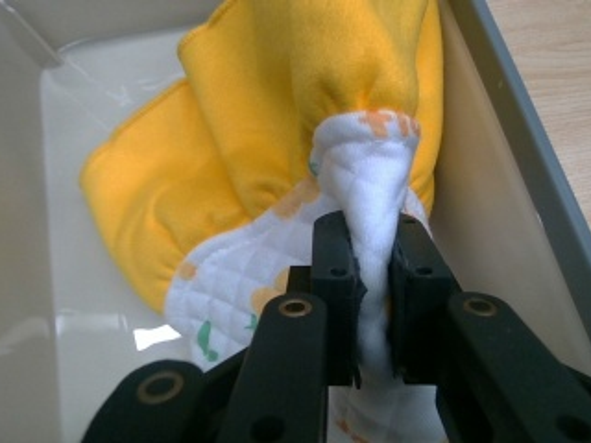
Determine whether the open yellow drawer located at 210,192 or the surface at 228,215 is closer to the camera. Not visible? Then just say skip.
skip
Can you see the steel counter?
Nope
Is a white cloth in the frame?
Yep
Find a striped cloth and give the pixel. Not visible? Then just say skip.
skip
